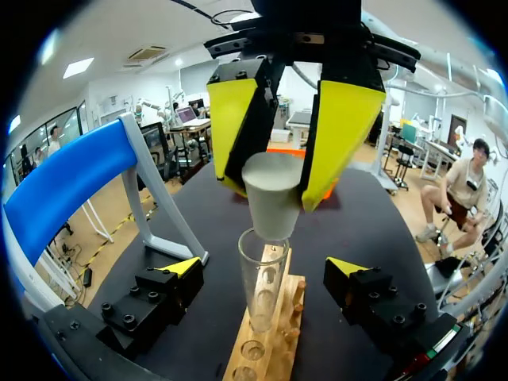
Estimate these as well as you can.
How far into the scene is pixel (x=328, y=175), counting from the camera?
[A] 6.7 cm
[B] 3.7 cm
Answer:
A
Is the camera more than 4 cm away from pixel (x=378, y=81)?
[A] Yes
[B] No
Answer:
A
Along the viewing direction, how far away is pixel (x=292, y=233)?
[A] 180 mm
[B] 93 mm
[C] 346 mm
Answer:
C
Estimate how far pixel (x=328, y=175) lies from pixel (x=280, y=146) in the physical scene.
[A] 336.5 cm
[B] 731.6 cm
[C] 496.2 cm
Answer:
A
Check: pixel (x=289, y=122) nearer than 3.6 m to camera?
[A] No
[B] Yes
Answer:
B
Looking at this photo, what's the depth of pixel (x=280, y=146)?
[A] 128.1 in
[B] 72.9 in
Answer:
A
